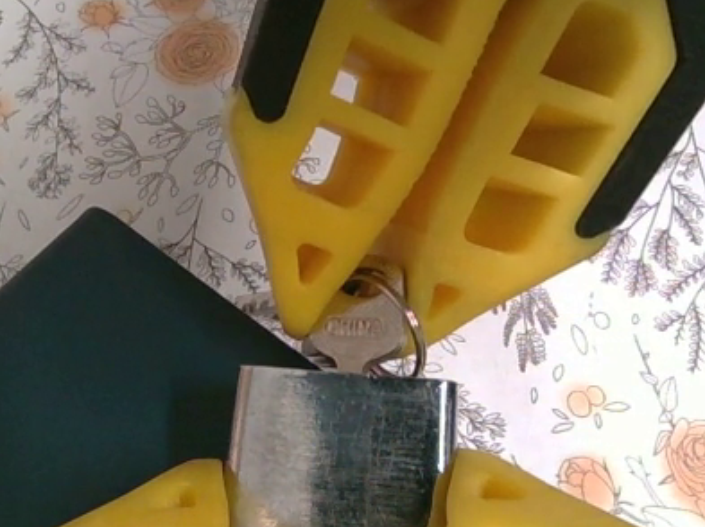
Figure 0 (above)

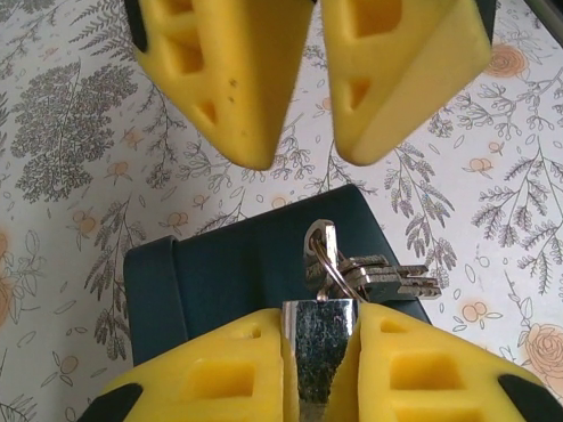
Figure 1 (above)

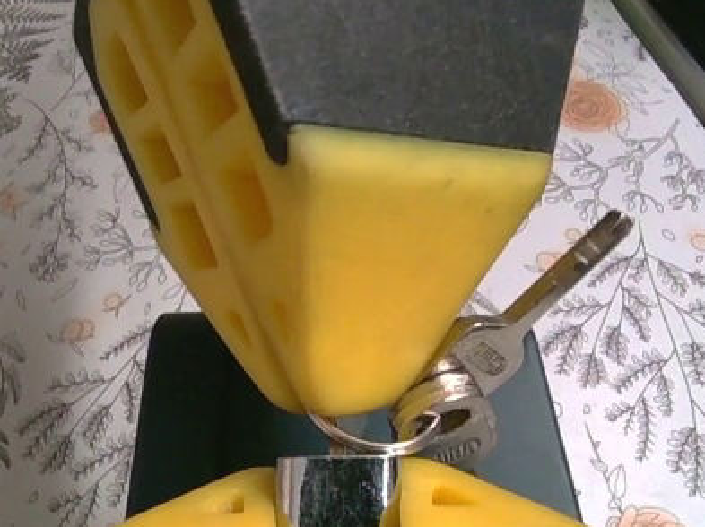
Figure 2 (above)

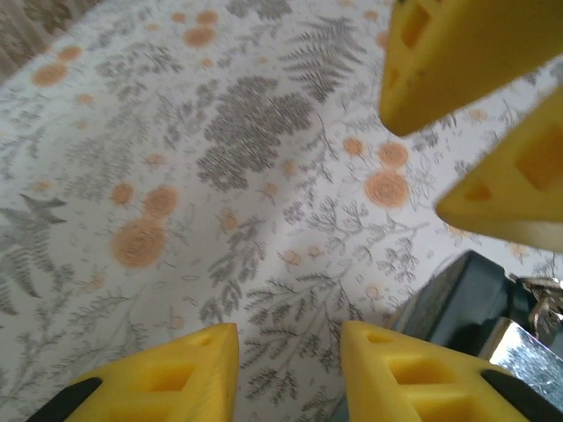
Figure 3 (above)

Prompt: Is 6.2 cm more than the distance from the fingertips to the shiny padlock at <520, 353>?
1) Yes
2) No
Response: 2)

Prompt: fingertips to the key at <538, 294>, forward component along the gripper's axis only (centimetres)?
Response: 3.5 cm

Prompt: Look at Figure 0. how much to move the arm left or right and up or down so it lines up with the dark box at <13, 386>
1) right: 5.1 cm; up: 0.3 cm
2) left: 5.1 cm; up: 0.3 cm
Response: 2)

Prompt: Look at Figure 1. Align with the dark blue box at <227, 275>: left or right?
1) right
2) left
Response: 2)

